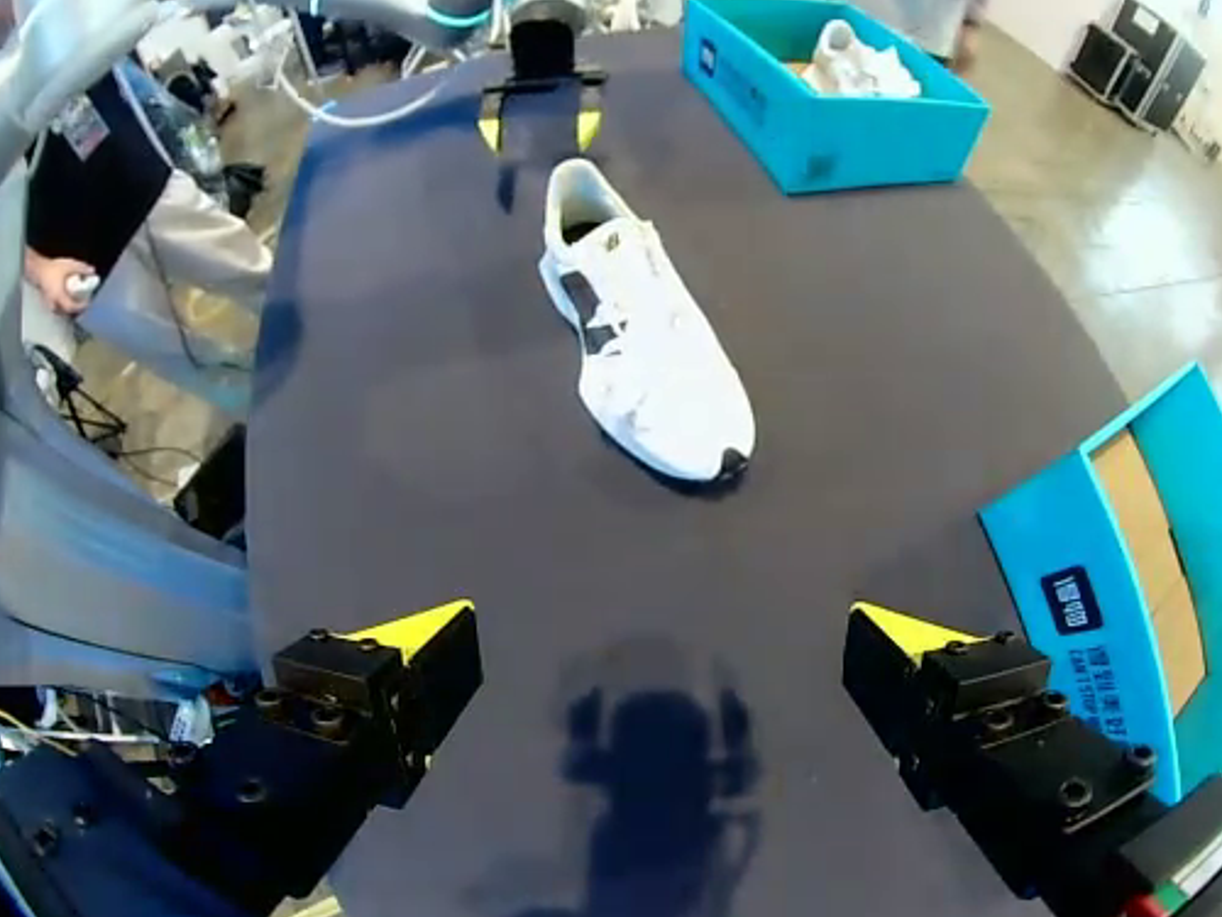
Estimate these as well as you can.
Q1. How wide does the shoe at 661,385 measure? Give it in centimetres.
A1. Around 9.6 centimetres

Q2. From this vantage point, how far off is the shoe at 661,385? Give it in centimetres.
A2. Around 36.0 centimetres

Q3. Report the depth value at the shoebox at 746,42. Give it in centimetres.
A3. Around 48.9 centimetres

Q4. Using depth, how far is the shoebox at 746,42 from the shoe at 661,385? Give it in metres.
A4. Around 0.463 metres

